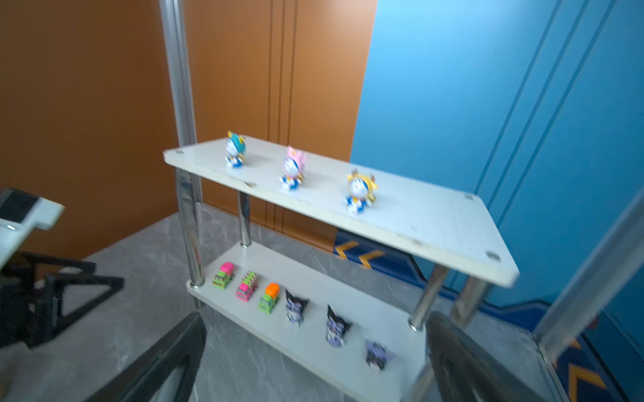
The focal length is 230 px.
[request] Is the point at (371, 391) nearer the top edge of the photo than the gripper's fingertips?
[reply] No.
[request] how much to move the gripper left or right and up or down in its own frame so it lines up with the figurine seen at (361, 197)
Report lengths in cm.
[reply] The gripper should go 5.2 cm right and 3.2 cm down.
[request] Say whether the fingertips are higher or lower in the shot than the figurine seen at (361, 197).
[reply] The fingertips are lower in the shot.
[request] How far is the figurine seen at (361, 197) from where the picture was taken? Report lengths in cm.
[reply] The depth is 26.7 cm.
